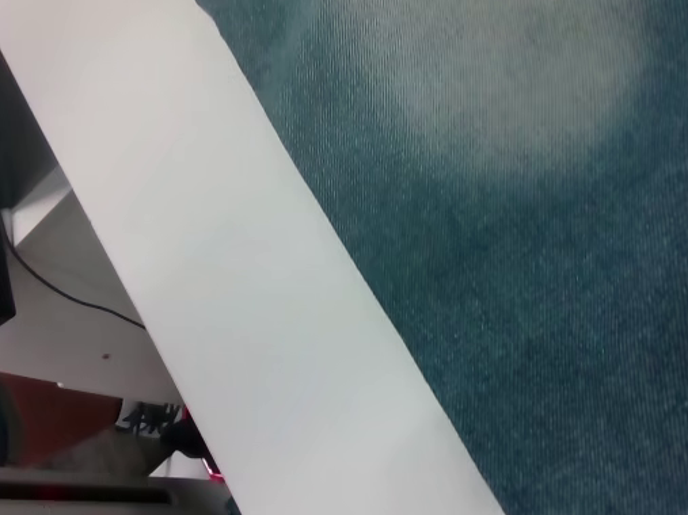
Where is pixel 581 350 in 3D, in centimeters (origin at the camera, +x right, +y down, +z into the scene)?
(6.4, 2.5, 22.1)

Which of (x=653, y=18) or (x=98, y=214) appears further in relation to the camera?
(x=98, y=214)

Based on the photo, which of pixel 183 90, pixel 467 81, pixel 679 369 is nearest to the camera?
pixel 679 369

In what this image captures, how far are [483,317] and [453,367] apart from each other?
0.056ft

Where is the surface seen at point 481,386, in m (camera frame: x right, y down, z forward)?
(0.039, 0.037, 0.233)

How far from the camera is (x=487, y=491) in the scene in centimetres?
22.5

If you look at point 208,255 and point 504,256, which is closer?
point 504,256

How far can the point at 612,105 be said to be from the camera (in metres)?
0.235

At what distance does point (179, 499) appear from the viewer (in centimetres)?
66.5

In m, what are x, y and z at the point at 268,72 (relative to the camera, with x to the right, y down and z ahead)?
(-0.028, -0.068, 0.306)

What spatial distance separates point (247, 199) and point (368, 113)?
5.5cm

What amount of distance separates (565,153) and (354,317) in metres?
0.082

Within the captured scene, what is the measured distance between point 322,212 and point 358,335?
0.153 ft

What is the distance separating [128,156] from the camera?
33.7cm

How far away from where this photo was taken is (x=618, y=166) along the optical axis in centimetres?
22.9

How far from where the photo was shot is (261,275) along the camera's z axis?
286 mm

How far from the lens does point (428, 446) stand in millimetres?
238

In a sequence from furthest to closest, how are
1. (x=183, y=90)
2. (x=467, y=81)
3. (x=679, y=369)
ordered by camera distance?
(x=183, y=90), (x=467, y=81), (x=679, y=369)

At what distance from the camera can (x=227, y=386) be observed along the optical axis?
0.280 meters

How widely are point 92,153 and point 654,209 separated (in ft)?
0.752

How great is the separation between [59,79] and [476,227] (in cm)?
22.2

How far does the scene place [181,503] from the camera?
2.160 feet

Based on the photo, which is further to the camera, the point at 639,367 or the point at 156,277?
the point at 156,277
